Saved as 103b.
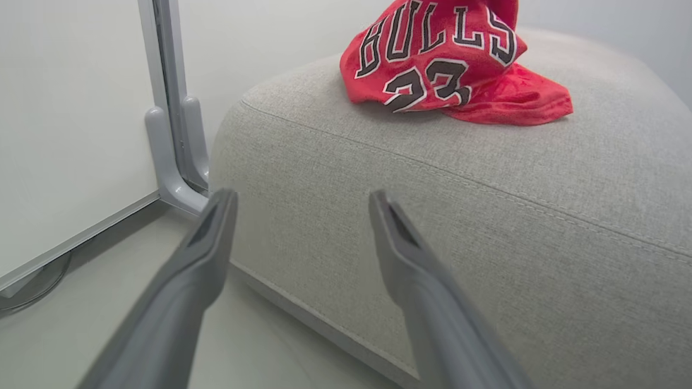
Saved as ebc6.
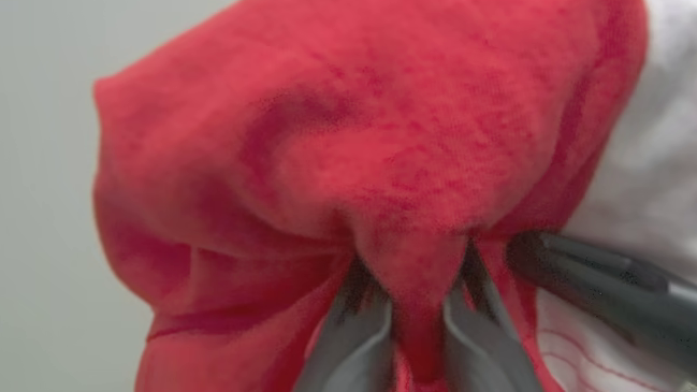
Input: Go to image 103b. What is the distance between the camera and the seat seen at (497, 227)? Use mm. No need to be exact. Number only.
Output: 277
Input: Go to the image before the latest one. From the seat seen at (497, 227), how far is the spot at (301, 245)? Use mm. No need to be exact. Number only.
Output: 195
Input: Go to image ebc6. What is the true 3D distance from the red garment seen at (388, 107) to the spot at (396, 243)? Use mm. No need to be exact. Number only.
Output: 21
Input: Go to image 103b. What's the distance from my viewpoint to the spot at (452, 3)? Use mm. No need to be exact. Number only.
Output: 322
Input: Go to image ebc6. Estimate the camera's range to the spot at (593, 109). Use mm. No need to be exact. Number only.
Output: 85
